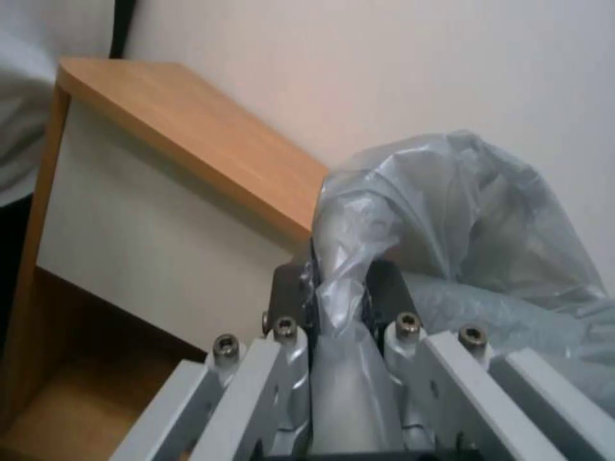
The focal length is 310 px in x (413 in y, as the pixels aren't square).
A string stretched from the bag at column 448, row 212 to the point at column 136, row 274 would measure 308 mm.
Of the point at column 136, row 274 and the bag at column 448, row 212, the lower depth value goes to the bag at column 448, row 212.
Between the point at column 170, row 85 and the point at column 260, row 61, the one that comes first in depth is the point at column 170, row 85.
The real-world distance between the point at column 491, row 45 and the point at column 66, row 351 is approximately 841 mm.
In this photo, of the point at column 66, row 351 and the point at column 220, row 154, the more distant one is the point at column 66, row 351.
The range from the camera to the point at column 491, row 45 is 587 mm.
The distance from the camera to the point at column 521, row 267 is 173 mm.
Straight-line distance, the point at column 521, row 267 to the point at column 260, row 61: 519 mm.
